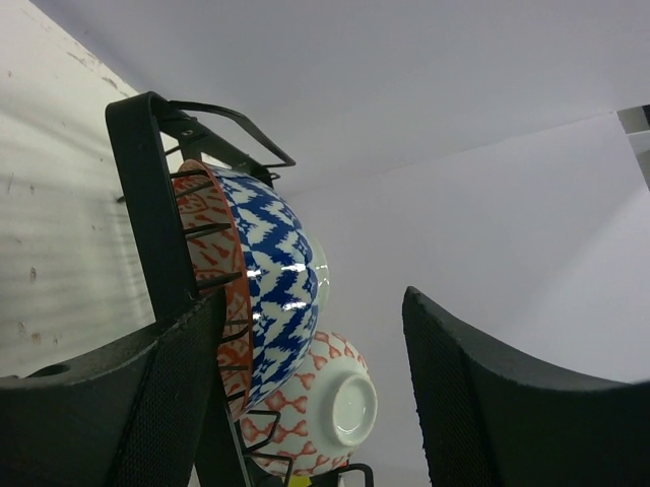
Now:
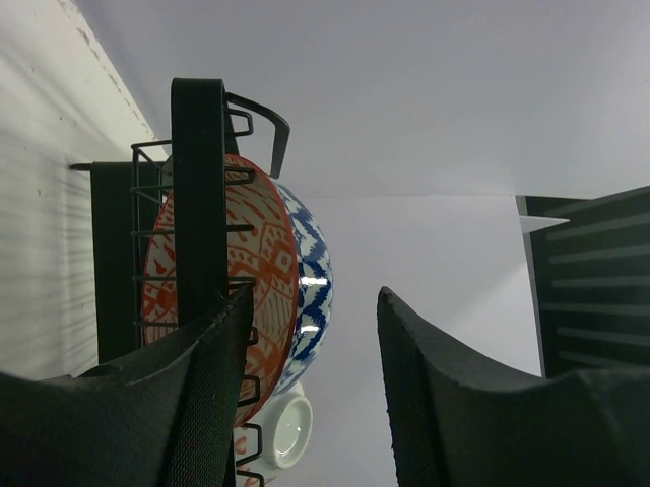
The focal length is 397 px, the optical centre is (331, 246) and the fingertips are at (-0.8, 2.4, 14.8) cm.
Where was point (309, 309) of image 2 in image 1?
[270, 296]
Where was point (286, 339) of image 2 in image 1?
[248, 329]
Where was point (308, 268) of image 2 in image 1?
[260, 255]
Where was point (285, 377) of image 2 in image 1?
[265, 366]
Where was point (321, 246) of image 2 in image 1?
[283, 229]
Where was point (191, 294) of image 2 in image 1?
[166, 300]
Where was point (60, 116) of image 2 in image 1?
[100, 158]
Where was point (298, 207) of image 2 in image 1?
[251, 195]
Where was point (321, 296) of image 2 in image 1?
[286, 280]
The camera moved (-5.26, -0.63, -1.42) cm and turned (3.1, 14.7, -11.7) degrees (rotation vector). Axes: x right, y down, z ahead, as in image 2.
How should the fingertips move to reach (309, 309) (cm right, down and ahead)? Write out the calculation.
Match in image 1: (270, 296)
Lens distortion: small
With the camera's turn undone = (270, 296) rotated by (-3.1, -14.7, 11.7) degrees = (146, 297)
Parallax in x = 146 - 309 = -163 px
Pixels from centre = 146 - 331 = -185 px
Depth = (focal length * move right - pixels from centre * move ahead) / parallax = (397 * (-5.26) - (-185) * (-1.42)) / (-163) = (-2088.22 - 262.7) / (-163) = -2350.92 / (-163) = 14.4 cm
Right of the camera = (x - centre x) * depth / focal length = (309 - 331) * 14.4 / 397 = -0.8 cm
Down from the camera = (y - centre y) * depth / focal length = (309 - 246) * 14.4 / 397 = 2.3 cm
From the fingertips = (right, down, depth) - fingertips = (-0.8, 2.3, 14.4) - (-0.8, 2.4, 14.8) = (0.0, -0.1, -0.4) cm
Would closing now pinch that exact spot? yes
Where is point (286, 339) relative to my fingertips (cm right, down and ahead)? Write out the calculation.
Match in image 1: (248, 329)
Lens distortion: small
With the camera's turn undone = (248, 329) rotated by (-3.1, -14.7, 11.7) degrees = (112, 329)
Parallax in x = 112 - 286 = -174 px
Pixels from centre = 112 - 331 = -219 px
Depth = (focal length * move right - pixels from centre * move ahead) / parallax = (397 * (-5.26) - (-219) * (-1.42)) / (-174) = (-2088.22 - 310.98) / (-174) = -2399.2 / (-174) = 13.8 cm
Right of the camera = (x - centre x) * depth / focal length = (286 - 331) * 13.8 / 397 = -1.6 cm
Down from the camera = (y - centre y) * depth / focal length = (339 - 246) * 13.8 / 397 = 3.2 cm
From the fingertips = (right, down, depth) - fingertips = (-1.6, 3.2, 13.8) - (-0.8, 2.4, 14.8) = (-0.8, 0.8, -1.0) cm
Would closing now pinch that exact spot? yes
